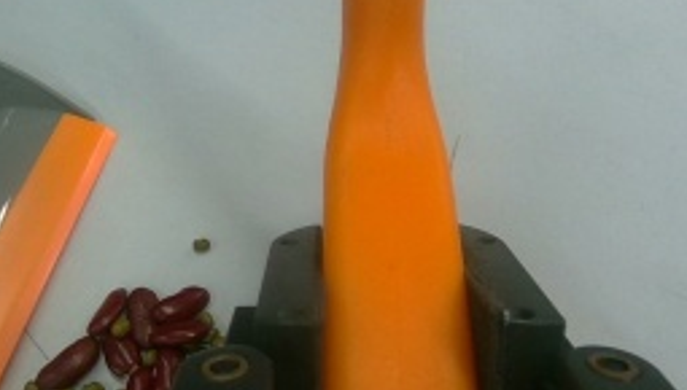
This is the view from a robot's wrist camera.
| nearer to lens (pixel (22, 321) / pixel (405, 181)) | pixel (405, 181) |
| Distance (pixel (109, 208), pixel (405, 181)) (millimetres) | 110 |
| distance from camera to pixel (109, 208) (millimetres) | 174 |
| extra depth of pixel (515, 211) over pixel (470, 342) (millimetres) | 96 |
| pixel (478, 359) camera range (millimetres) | 81 |
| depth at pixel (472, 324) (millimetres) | 84 |
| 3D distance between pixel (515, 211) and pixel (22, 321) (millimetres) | 144 |
